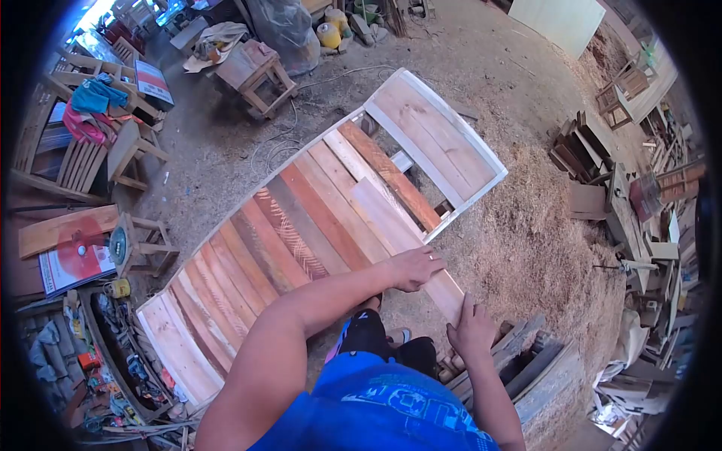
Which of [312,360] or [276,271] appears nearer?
[276,271]

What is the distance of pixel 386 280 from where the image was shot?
449 millimetres

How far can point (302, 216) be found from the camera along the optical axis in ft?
2.816

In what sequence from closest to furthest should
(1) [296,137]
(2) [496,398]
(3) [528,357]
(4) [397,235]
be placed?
(2) [496,398] < (4) [397,235] < (3) [528,357] < (1) [296,137]

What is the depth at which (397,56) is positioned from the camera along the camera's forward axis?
1.405m

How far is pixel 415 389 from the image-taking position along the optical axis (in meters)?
0.280

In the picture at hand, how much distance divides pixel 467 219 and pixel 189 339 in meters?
1.665

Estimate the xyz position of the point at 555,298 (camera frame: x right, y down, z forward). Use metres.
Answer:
(1.120, 0.400, 0.927)

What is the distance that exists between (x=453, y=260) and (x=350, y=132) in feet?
2.902

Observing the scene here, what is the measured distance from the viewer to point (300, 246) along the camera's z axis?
2.794 ft

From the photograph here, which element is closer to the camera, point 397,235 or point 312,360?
point 397,235

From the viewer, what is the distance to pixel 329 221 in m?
0.857

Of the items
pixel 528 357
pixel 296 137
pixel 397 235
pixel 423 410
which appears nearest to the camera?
pixel 423 410

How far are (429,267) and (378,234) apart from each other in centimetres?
39.0

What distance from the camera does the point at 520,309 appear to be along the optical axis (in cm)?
105.6

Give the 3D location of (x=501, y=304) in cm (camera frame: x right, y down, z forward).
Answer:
(82.8, 44.4, 112.4)

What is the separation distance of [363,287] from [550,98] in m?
2.574

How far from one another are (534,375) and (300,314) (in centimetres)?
80.1

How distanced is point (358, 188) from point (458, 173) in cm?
39.9

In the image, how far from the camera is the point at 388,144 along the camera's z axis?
1.307 metres

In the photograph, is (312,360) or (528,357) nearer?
(528,357)

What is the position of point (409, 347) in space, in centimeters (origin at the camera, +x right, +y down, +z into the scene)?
(18.2, 43.7, 76.1)

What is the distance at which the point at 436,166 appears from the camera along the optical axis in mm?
843
